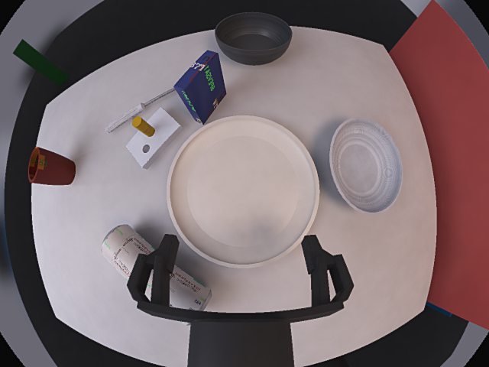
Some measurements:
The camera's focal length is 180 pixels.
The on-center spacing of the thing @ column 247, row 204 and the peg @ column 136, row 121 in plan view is 13.8 cm.
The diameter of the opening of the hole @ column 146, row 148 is 1.1 cm.
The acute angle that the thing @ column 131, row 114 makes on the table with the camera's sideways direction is 24°.
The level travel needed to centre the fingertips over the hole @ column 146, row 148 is 15.4 cm.
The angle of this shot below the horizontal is 84°.
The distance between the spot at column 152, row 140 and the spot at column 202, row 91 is 9.0 cm.
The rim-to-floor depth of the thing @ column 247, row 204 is 1.0 cm.
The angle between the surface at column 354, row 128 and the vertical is 39°.
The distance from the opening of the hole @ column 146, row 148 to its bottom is 0.9 cm.
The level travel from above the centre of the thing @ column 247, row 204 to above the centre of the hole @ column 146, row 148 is 13.0 cm.
